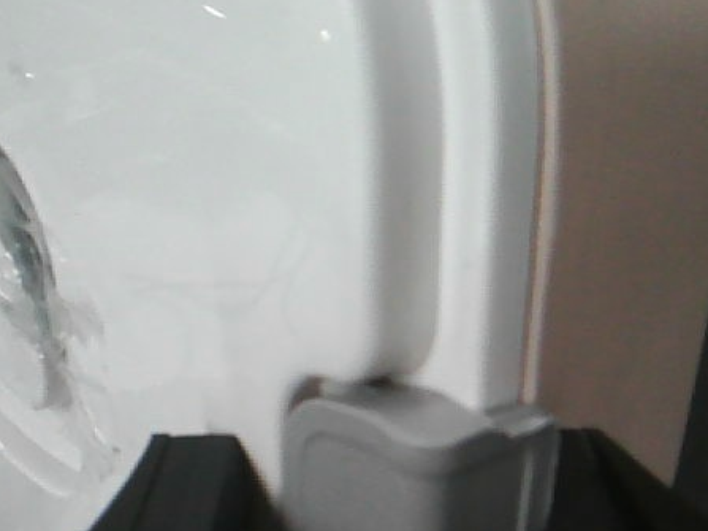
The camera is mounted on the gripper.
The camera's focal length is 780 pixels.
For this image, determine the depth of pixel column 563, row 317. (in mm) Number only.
93
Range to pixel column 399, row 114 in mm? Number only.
80
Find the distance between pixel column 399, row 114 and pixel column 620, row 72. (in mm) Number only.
27
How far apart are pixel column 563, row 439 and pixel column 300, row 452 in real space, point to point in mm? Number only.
32
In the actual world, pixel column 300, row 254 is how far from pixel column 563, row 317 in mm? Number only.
32
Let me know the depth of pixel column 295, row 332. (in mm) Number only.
97
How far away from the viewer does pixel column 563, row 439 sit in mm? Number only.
97
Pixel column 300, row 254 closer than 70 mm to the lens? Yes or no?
No.
